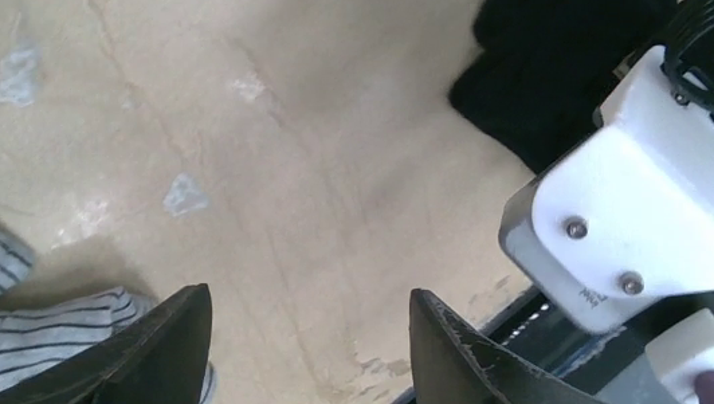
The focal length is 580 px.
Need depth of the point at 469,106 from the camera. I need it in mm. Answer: 259 mm.
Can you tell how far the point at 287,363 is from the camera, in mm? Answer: 281 mm.
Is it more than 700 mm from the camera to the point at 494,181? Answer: No.
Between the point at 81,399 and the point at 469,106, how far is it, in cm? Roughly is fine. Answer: 21 cm.
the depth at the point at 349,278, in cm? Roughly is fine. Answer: 28 cm.
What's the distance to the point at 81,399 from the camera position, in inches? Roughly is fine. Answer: 3 in.
